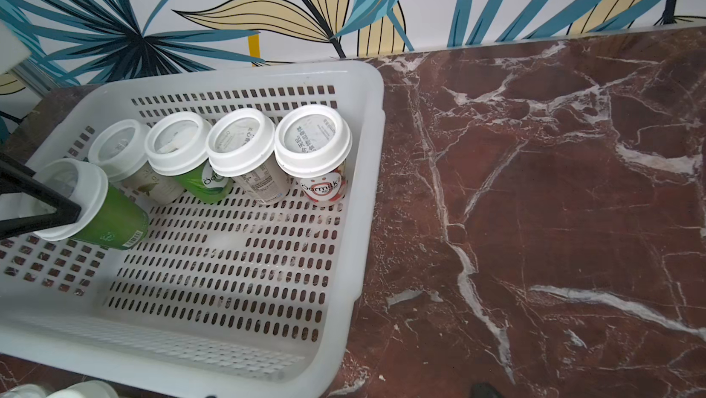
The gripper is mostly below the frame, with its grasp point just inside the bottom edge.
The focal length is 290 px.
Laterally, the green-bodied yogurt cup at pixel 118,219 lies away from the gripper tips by 22.4 cm left.
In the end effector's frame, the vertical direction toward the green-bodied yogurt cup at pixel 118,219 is down.
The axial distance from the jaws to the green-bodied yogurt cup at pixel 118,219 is 19.3 cm.
